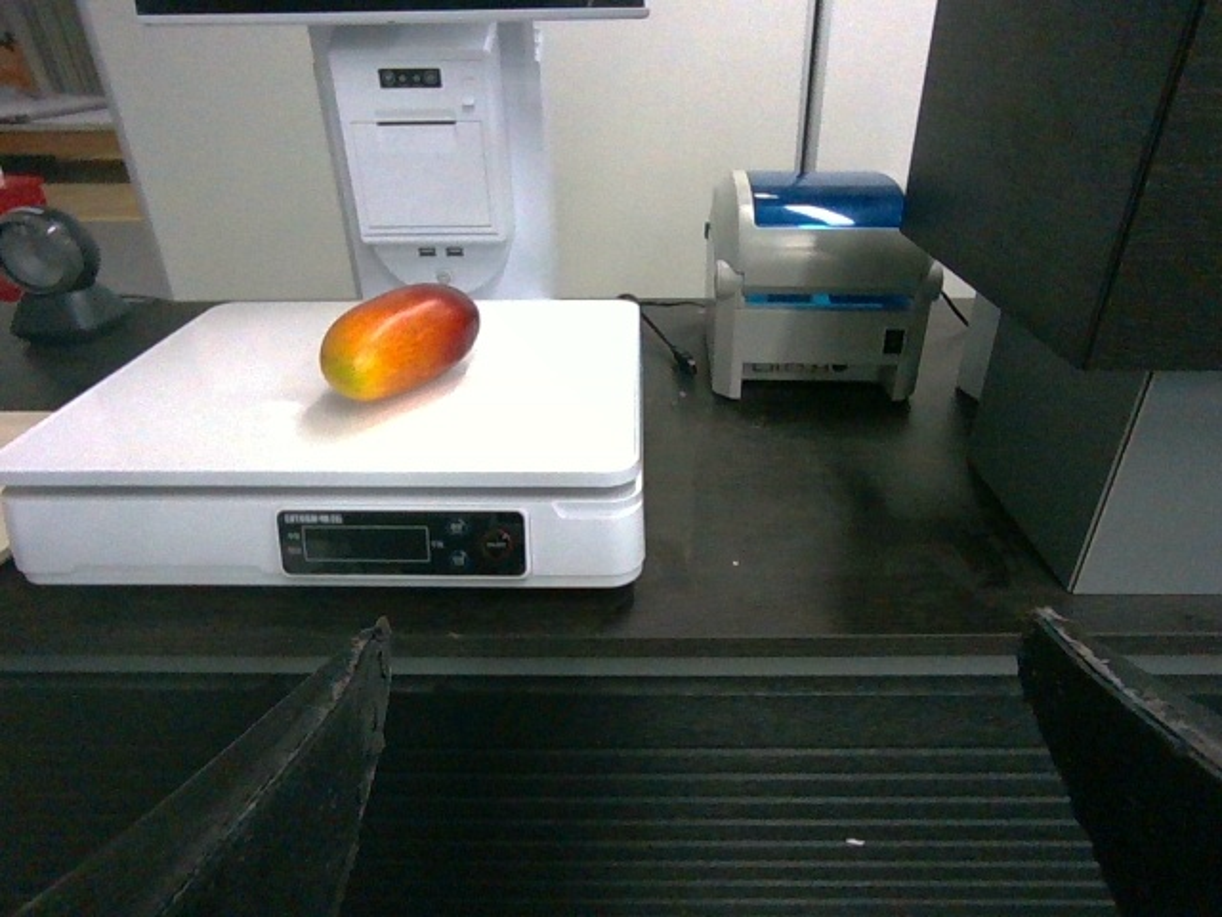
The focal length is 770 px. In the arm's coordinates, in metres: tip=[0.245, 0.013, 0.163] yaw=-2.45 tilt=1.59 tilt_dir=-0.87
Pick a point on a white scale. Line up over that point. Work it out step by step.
White scale: pixel (325, 505)
Where the gripper would land: below the image
Gap right in the image: about -0.168 m
Gap up in the image: about 0.263 m
Image right, in the arm's axes = (cos(yaw), sin(yaw)) = (cos(-2.45), sin(-2.45)) = (-0.770, -0.638)
Image up, in the arm's axes = (-sin(yaw), cos(yaw)) = (0.638, -0.770)
Move = gap right * image right + gap up * image up = -0.168 * (-0.770, -0.638) + 0.263 * (0.638, -0.770) = (0.297, -0.095) m
New position = tip + move = (0.245, 0.013) + (0.297, -0.095) = (0.542, -0.082) m
Length of the move = sqrt(0.297^2 + (-0.095)^2) = 0.312 m
Lined up before moving (within 0.02 m)? 0.312 >= 0.02, so no
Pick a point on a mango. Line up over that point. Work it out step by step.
Mango: pixel (405, 335)
Where the gripper would land: below the image
Gap right in the image: about -0.140 m
Gap up in the image: about 0.348 m
Image right, in the arm's axes = (cos(yaw), sin(yaw)) = (cos(-2.45), sin(-2.45)) = (-0.770, -0.638)
Image up, in the arm's axes = (-sin(yaw), cos(yaw)) = (0.638, -0.770)
Move = gap right * image right + gap up * image up = -0.140 * (-0.770, -0.638) + 0.348 * (0.638, -0.770) = (0.330, -0.179) m
New position = tip + move = (0.245, 0.013) + (0.330, -0.179) = (0.575, -0.166) m
Length of the move = sqrt(0.330^2 + (-0.179)^2) = 0.375 m
Lined up before moving (within 0.02 m)? 0.375 >= 0.02, so no
